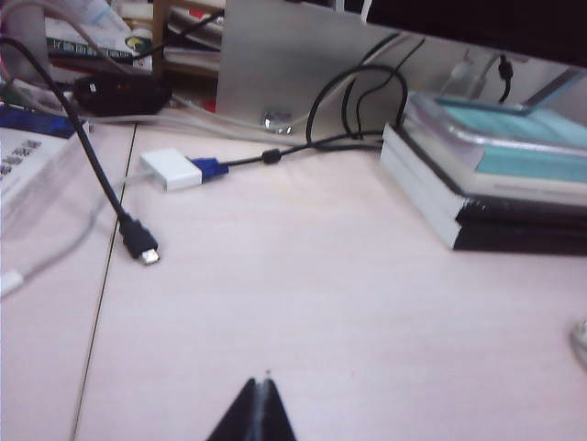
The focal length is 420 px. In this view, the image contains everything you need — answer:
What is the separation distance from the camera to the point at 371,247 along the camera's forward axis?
0.409 meters

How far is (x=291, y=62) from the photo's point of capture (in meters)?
0.551

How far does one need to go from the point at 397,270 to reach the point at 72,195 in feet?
0.993

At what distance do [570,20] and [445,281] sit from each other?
0.297 meters

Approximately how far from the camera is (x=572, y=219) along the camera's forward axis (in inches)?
18.47

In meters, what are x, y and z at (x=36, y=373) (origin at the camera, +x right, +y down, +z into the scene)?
(-0.148, 0.085, 0.233)

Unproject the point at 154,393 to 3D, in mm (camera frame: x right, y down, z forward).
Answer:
(-84, 98, 239)

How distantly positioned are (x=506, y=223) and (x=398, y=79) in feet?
0.801

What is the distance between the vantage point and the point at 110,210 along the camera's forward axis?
1.212 ft

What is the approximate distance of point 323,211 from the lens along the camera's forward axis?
17.61 inches

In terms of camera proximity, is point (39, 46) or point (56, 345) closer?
point (56, 345)

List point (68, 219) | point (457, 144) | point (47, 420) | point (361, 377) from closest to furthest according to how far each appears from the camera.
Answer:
point (47, 420) < point (361, 377) < point (68, 219) < point (457, 144)

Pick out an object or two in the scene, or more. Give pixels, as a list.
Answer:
- coil (580,339)

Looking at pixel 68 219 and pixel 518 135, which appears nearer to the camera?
pixel 68 219

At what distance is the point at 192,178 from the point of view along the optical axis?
42.5cm

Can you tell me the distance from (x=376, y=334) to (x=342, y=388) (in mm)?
58

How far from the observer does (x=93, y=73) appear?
1.757ft

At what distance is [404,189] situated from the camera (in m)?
0.533
